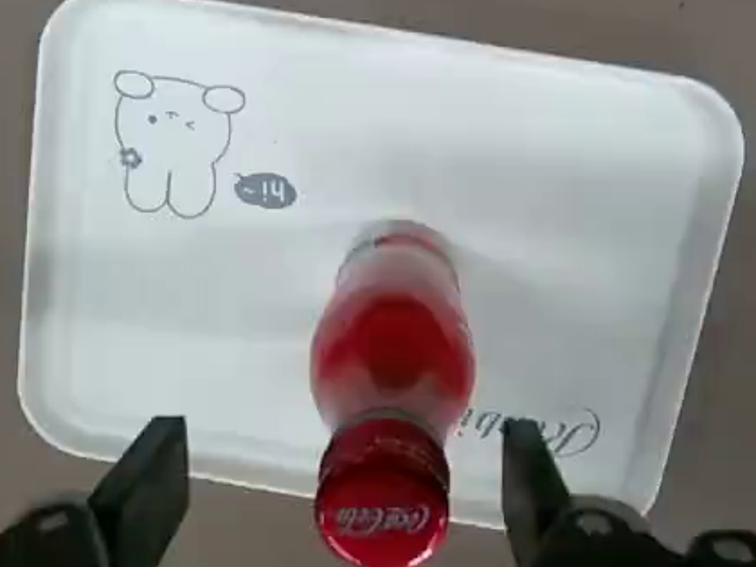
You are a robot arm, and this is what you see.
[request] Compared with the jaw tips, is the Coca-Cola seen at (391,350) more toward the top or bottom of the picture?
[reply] top
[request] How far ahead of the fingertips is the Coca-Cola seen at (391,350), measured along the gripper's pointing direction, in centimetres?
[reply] 3.6 centimetres
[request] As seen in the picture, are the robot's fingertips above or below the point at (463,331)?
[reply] below
